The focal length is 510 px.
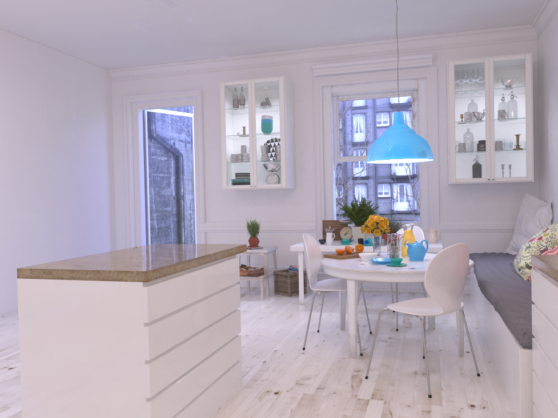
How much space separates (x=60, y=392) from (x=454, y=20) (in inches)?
195

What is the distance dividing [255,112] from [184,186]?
218 centimetres

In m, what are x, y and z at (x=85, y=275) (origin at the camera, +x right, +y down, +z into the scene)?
(-0.82, 0.28, 2.15)

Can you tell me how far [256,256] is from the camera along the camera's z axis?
21.2 ft

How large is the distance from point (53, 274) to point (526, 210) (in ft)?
15.6

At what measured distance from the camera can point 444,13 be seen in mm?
5050

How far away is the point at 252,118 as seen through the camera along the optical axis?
236 inches

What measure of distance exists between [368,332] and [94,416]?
2543mm

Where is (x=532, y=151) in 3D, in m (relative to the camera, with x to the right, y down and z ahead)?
(2.58, -0.59, 5.15)

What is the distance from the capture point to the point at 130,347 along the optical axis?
82.7 inches

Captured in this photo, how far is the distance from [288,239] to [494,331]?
3.30 m

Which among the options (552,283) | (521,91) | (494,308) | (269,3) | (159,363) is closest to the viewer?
(552,283)

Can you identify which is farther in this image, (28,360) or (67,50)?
(67,50)

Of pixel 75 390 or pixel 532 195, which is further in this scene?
pixel 532 195

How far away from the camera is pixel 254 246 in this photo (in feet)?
19.5

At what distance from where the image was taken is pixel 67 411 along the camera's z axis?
7.21 feet

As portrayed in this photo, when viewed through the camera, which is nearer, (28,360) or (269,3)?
(28,360)

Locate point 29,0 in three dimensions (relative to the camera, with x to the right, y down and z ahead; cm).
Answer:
(-221, -185, 449)

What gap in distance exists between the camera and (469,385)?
9.79 feet

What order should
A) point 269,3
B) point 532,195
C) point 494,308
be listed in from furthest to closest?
point 532,195 → point 269,3 → point 494,308

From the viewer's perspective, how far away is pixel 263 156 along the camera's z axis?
5981mm

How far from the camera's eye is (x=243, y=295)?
19.3 ft

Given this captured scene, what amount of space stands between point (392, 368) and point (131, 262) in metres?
1.87
